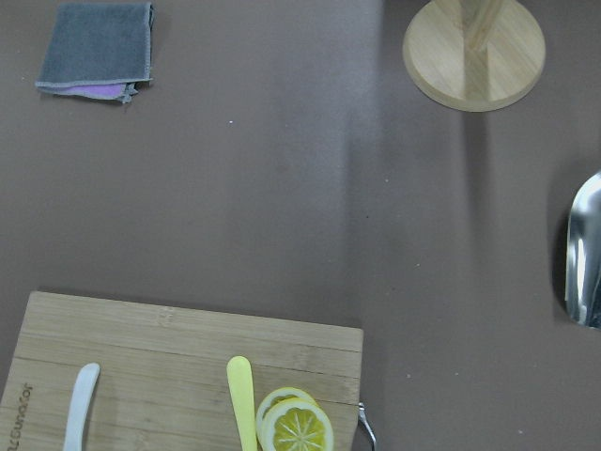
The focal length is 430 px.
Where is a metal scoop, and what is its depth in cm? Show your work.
Position in the image: (583, 263)
Endpoints: (583, 185), (583, 324)
Size in the image = 324 - 185 = 139 px
Actual size ~ 12.5 cm
Depth = focal length * actual size / size in the image = 430 * 12.5 / 139 = 38.7 cm
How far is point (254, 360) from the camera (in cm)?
39.3
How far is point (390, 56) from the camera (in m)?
0.486
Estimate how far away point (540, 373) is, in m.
0.386
